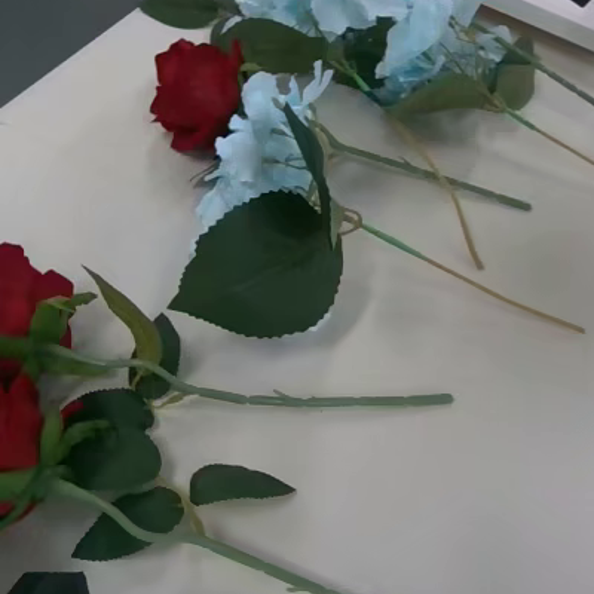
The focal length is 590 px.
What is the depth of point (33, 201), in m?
0.415
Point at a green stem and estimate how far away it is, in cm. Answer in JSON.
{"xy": [63, 487], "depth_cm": 28.4}
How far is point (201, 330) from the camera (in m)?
0.379
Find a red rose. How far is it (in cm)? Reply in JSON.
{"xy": [196, 95], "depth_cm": 41.3}
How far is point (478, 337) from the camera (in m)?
0.408
